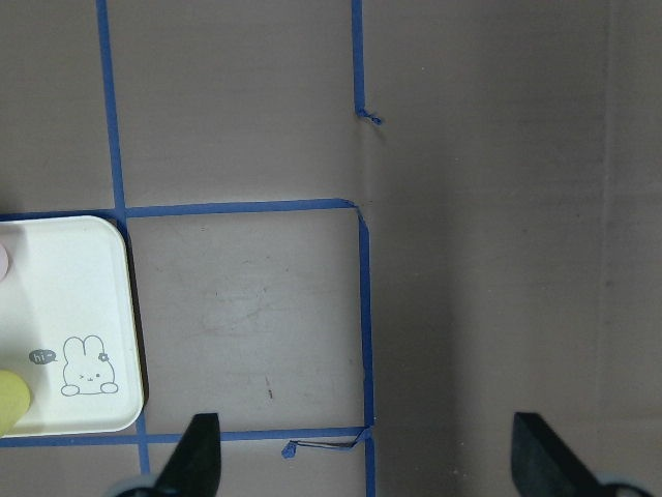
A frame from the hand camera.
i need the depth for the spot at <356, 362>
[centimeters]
Depth: 49.4 centimeters.

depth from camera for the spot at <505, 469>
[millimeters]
The spot at <505, 469> sits about 508 millimeters away.

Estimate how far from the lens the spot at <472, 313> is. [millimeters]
Roughly 486 millimeters.

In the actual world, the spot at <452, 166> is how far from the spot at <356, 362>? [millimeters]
I'd say 220 millimeters.

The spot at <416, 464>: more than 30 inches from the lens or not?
No

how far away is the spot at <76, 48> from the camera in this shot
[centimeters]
About 45.5 centimeters from the camera.

